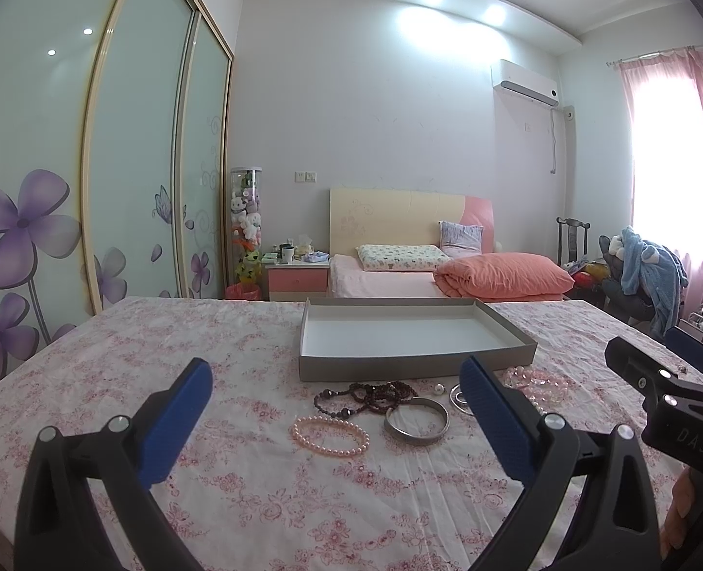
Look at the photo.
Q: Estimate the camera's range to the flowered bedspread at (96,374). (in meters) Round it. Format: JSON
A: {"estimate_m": 0.3}
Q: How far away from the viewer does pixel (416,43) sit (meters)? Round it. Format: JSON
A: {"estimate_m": 2.0}
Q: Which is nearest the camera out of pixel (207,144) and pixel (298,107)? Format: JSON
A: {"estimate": "pixel (207,144)"}
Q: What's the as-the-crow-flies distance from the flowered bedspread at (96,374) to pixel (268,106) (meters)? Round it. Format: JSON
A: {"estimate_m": 2.4}
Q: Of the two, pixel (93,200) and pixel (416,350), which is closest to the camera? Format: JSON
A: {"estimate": "pixel (416,350)"}
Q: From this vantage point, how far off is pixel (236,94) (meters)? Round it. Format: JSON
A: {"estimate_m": 2.0}
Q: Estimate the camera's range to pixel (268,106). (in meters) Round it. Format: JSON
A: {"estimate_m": 2.1}
